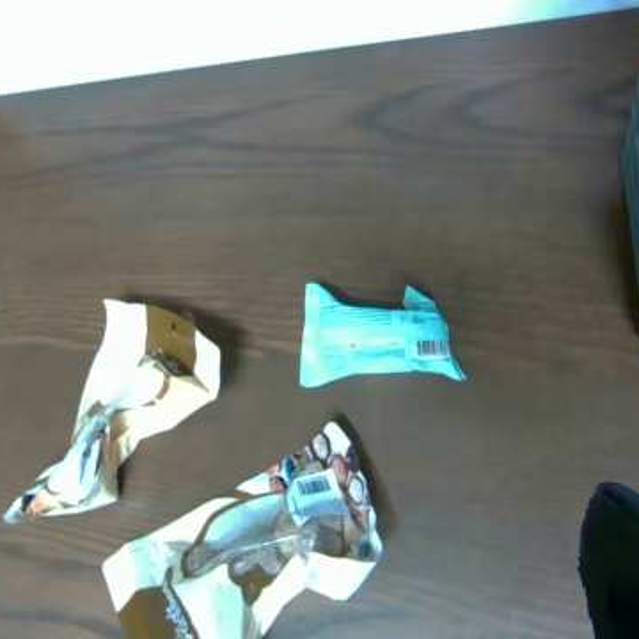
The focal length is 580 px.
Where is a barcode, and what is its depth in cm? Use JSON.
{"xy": [315, 485], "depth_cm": 44.0}
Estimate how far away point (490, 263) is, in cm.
47.4
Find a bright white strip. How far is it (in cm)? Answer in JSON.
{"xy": [23, 45], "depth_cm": 69.4}
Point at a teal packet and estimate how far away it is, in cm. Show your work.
Pixel: (362, 339)
Endpoints: (304, 334), (448, 334)
Apparent size = 448 - 304 = 144 px
True size: about 11.0 cm
Depth = focal length * true size / apparent size = 580 * 11.0 / 144 = 44.3 cm
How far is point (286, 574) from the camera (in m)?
0.41
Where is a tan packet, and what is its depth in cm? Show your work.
Pixel: (153, 373)
Endpoints: (84, 510), (176, 314)
Apparent size = sqrt((176 - 84)^2 + (510 - 314)^2) = 217 px
True size: about 17.9 cm
Depth = focal length * true size / apparent size = 580 * 17.9 / 217 = 47.8 cm
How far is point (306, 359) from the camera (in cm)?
46.9
